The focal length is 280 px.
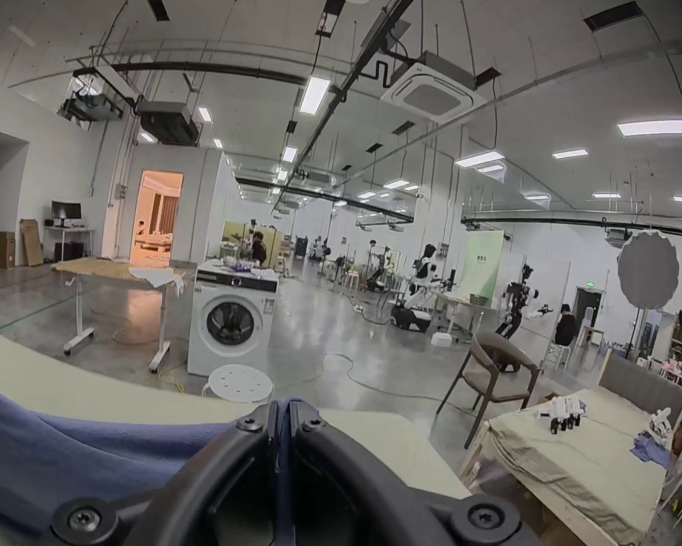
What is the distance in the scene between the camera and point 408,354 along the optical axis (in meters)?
3.55

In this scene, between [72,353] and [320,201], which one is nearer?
[72,353]

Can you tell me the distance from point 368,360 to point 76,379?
110.90 inches

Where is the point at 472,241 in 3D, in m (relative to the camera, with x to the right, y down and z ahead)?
(2.813, -0.675, 5.526)

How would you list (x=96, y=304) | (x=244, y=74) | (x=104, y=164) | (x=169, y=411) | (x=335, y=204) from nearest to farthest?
(x=169, y=411) < (x=96, y=304) < (x=244, y=74) < (x=104, y=164) < (x=335, y=204)

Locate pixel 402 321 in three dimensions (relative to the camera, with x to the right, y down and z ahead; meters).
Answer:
(1.112, 0.843, 4.822)

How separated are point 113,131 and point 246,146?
5034 mm

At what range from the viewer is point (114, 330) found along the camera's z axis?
204.6 centimetres

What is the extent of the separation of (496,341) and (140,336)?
3227 millimetres

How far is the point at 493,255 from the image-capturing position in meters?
4.80

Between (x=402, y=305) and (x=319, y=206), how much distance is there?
4592mm

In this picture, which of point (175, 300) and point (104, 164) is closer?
point (175, 300)

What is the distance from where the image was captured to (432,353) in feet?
12.54

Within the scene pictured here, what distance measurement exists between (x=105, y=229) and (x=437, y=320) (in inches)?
315.55

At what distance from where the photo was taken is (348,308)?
18.948 feet

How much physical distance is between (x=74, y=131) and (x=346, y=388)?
23.266 ft

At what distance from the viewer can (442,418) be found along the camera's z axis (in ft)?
6.74

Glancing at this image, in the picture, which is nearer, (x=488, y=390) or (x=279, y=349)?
(x=488, y=390)

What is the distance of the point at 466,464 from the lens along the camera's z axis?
1343 millimetres

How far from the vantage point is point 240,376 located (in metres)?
1.24

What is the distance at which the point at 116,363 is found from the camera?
1.55m

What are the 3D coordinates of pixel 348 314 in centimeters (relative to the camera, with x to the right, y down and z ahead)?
(15.7, 78.1, 525.7)

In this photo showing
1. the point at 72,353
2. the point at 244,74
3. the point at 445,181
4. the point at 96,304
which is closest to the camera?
the point at 72,353
